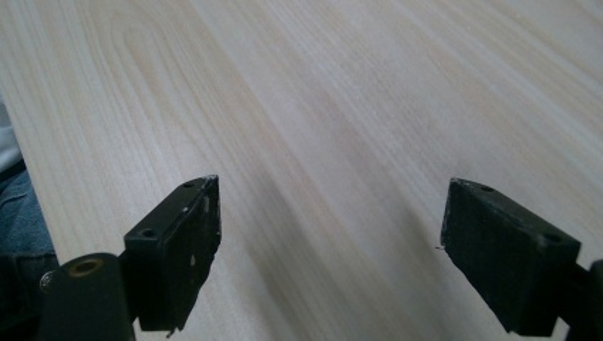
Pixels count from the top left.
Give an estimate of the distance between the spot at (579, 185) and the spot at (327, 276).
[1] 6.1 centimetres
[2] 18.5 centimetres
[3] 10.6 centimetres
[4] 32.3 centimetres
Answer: 3
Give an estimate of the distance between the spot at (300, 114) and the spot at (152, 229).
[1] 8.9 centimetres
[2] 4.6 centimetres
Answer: 1
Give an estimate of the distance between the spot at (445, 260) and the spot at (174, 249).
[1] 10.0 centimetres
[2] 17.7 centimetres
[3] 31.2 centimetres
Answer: 1
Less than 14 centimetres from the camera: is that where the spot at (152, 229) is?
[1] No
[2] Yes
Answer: 2
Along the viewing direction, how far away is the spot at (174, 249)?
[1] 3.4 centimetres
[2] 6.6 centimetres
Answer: 2
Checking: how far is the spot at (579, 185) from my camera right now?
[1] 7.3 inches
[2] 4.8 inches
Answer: 2
